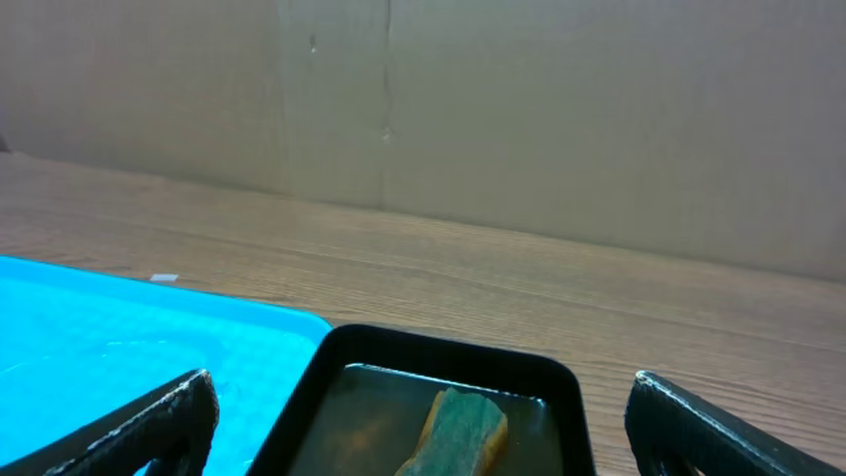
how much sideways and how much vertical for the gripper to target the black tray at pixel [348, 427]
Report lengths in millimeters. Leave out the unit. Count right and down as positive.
[-50, 171]

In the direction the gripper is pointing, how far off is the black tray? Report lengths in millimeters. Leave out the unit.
141

